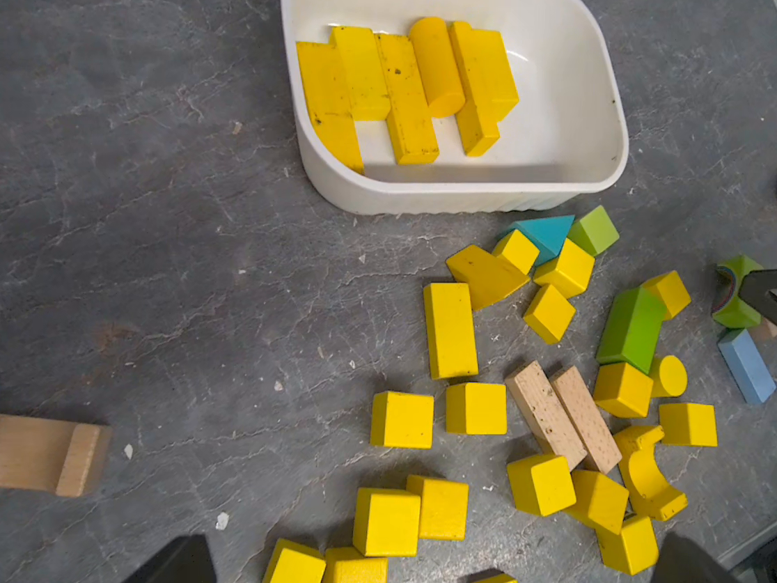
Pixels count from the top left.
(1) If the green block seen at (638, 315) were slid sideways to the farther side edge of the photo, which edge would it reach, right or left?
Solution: left
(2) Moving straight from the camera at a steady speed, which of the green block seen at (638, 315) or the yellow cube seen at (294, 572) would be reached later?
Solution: the green block
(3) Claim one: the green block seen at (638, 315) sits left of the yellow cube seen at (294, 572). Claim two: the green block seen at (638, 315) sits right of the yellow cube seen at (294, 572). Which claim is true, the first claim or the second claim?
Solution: the second claim
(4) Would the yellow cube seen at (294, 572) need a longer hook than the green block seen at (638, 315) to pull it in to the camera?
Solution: no
